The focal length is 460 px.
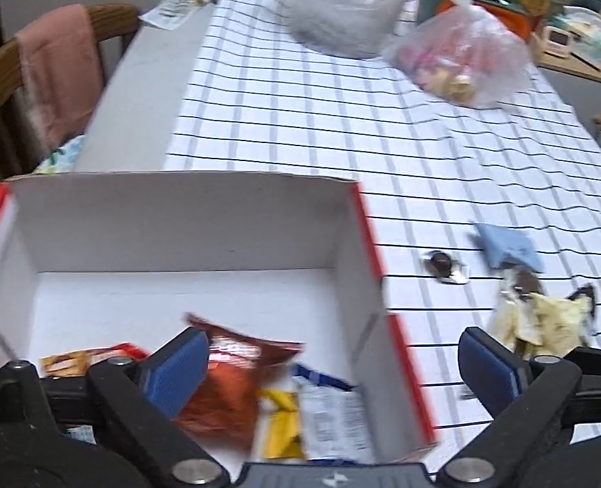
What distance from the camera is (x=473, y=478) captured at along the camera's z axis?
2.24 inches

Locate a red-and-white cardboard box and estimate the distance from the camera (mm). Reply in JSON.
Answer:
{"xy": [190, 218], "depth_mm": 360}

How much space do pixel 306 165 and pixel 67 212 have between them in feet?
0.913

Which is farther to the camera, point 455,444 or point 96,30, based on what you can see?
point 96,30

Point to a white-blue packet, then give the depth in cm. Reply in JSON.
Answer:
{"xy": [332, 418], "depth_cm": 29.0}

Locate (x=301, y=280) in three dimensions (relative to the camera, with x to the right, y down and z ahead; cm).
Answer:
(0.1, 3.3, 41.3)

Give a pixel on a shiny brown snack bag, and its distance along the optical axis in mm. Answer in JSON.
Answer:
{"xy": [232, 386], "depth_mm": 285}

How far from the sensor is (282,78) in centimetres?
65.6

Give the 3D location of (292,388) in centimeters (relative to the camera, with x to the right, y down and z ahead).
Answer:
(-0.7, 10.9, 34.0)

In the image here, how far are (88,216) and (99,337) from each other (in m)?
0.097

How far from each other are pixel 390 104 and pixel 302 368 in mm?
462

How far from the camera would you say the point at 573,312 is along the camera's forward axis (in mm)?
358

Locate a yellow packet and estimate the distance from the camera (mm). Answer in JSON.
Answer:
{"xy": [280, 420], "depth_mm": 302}

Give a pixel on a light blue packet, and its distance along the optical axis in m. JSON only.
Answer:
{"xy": [511, 247], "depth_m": 0.452}

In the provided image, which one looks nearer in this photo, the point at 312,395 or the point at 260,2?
the point at 312,395

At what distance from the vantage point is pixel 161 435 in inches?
2.79

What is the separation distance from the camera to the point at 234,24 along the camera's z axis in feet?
2.449

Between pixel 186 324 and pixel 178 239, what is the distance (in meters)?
0.070

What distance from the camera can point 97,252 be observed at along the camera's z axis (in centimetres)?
36.8

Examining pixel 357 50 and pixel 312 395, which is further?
pixel 357 50

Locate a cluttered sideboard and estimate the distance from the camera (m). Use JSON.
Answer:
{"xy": [600, 33], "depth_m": 0.852}

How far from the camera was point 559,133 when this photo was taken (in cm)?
68.0

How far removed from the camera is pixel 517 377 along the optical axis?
0.098 meters
